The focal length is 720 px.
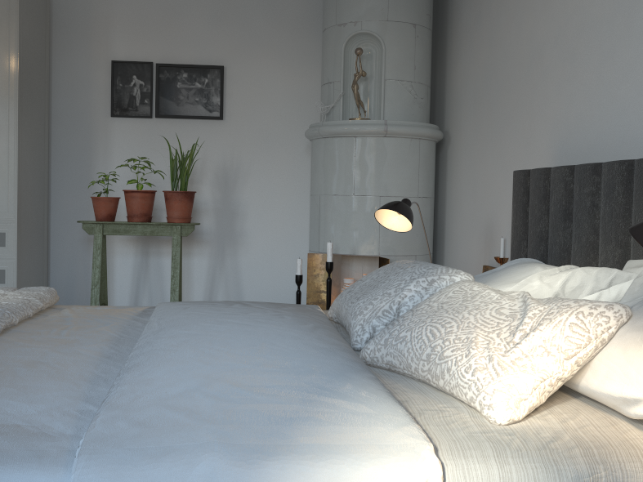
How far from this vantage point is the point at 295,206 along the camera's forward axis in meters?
4.56

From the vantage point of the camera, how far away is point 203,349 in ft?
4.93

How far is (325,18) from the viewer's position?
4042 mm

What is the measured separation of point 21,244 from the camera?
3744 millimetres

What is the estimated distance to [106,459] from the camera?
106 centimetres

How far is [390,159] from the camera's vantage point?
3.82 metres

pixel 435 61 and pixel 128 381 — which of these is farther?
pixel 435 61

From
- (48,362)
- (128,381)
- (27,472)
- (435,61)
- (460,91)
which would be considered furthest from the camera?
(435,61)

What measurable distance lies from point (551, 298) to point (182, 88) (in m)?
3.35

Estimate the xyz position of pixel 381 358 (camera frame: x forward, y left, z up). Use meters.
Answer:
(1.66, -0.14, -0.27)

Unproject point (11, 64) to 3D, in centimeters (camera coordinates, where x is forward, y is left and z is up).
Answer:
(359, 157, 89)

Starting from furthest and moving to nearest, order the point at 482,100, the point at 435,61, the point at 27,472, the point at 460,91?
the point at 435,61 → the point at 460,91 → the point at 482,100 → the point at 27,472

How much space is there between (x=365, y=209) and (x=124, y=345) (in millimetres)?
2206

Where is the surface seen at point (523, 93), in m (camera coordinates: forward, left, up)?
(3.09, -0.85, 0.62)

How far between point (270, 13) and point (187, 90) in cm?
70

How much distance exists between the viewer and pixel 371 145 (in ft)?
12.5

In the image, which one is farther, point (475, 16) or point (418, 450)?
point (475, 16)

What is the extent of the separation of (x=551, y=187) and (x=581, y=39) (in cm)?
57

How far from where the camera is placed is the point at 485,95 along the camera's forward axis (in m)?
3.54

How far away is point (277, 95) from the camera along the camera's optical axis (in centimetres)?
450

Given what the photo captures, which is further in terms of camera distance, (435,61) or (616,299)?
(435,61)

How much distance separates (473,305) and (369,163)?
2287 mm

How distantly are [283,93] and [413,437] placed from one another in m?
3.58
